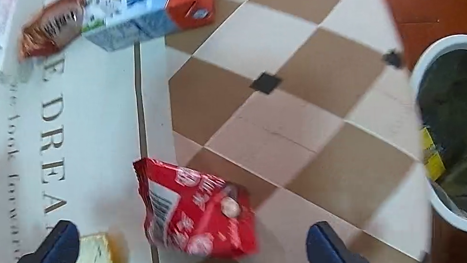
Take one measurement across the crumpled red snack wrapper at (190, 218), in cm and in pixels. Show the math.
Real span ≈ 3.8 cm
Opposite edges: (182, 251), (203, 173)
Span in the image = √((203 − 182)² + (251 − 173)²) = 81 px
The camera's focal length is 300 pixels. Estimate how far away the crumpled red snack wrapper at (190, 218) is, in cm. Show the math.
Depth = focal length × real span ÷ span in the image = 300 × 3.8 ÷ 81 = 14.1 cm
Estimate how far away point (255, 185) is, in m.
0.16
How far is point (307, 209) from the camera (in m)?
0.15
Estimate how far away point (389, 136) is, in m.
0.14
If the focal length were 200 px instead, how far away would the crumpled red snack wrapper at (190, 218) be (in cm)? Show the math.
Depth = focal length × real span ÷ span in the image = 200 × 3.8 ÷ 81 = 9.4 cm
